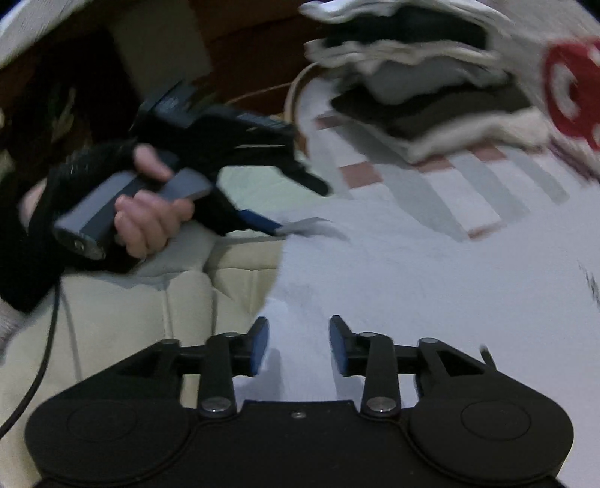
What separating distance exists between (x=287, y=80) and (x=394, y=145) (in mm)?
418

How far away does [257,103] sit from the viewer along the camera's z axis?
68.5 centimetres

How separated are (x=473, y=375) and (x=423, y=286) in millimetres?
200

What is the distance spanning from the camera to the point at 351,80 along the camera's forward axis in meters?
0.419

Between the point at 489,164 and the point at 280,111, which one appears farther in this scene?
the point at 280,111

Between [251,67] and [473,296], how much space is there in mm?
724

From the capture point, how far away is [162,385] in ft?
0.201

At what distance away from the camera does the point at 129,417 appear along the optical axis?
4.6 centimetres

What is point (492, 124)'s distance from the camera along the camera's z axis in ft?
1.218

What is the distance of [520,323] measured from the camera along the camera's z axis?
21.5 centimetres

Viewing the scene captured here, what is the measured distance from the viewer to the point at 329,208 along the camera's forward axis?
1.206 ft

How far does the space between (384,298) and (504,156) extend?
41.7cm

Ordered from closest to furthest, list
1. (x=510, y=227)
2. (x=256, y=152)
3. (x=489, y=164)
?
(x=256, y=152) → (x=510, y=227) → (x=489, y=164)

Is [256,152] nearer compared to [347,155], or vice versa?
[256,152]

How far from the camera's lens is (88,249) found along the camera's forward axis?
0.147 metres

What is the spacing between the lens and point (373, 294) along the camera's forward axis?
23.2cm

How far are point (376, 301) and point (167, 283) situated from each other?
0.171m

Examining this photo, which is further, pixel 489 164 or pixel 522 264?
pixel 489 164

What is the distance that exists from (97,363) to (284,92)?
74.5 centimetres

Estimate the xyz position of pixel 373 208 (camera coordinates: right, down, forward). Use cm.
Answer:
(10.1, -7.1, 36.9)

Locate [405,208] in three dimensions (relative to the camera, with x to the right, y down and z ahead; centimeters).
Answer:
(14.4, -7.1, 35.7)

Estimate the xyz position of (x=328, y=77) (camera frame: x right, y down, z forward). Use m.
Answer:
(0.076, -0.473, 0.611)

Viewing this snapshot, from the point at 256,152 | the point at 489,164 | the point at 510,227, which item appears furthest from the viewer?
the point at 489,164
